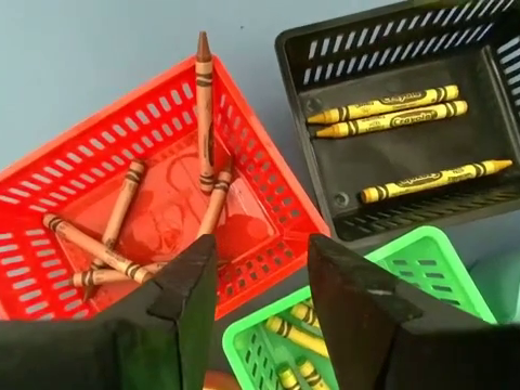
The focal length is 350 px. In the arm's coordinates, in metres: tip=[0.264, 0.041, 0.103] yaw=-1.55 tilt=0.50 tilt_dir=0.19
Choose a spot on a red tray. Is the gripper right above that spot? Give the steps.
Red tray: pixel (16, 211)
Spot straight below the gripper: (262, 246)
Gap right in the image ≈ -0.137 m
Gap up in the image ≈ 0.020 m
Image right, in the arm's axes = (cos(yaw), sin(yaw)) = (cos(-1.55), sin(-1.55)) = (0.021, -1.000)
Image up, in the arm's axes = (-sin(yaw), cos(yaw)) = (1.000, 0.021)
Move = gap right × image right + gap up × image up = -0.137 × (0.021, -1.000) + 0.020 × (1.000, 0.021) = (0.017, 0.137) m
Target = tip + move = (0.264, 0.041) + (0.017, 0.137) = (0.281, 0.178) m
Distance to move = √(0.017² + 0.137²) = 0.138 m
Lined up (within 0.02 m)? 0.138 ≥ 0.02, so no
